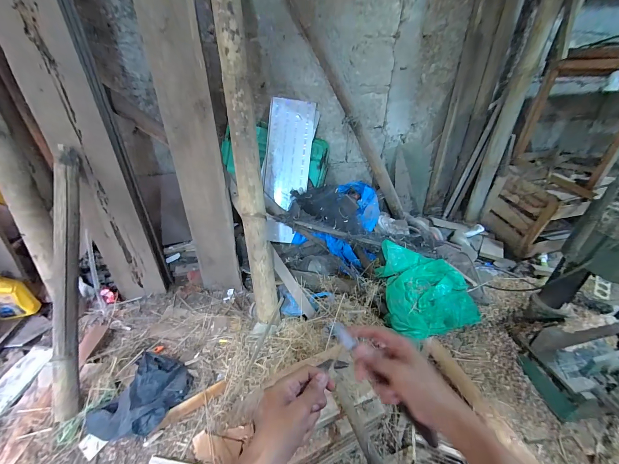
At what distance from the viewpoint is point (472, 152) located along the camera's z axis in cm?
143.8

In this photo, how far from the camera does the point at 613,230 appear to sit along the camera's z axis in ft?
1.987

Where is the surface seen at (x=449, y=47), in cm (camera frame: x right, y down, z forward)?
(69.2, -91.1, 129.4)

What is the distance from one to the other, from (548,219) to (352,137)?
0.998 meters

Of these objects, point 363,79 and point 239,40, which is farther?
point 363,79

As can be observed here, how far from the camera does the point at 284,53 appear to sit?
3.839ft

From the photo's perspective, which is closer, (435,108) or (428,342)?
(428,342)

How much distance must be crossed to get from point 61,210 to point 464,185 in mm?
1796

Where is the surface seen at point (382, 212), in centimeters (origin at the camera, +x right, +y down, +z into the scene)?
(41.8, -11.2, 149.5)

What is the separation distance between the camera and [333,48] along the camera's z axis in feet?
3.832

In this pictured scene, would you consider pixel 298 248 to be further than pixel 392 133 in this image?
No

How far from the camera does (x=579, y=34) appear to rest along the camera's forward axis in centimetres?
144.0

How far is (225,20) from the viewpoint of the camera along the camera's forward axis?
2.439 feet

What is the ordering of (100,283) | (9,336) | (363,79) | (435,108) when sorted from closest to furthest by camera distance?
(9,336) → (100,283) → (363,79) → (435,108)

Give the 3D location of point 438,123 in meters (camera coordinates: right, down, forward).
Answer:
(0.722, -0.607, 1.469)

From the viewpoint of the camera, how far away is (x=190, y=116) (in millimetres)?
877

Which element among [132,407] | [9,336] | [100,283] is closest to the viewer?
[132,407]

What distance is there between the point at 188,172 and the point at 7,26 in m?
0.565

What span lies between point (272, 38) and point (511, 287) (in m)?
1.467

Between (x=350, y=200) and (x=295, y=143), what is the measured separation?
1.276 ft

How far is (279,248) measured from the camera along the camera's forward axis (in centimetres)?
124.5

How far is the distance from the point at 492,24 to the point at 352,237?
1167 mm

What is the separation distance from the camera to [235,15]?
2.455ft
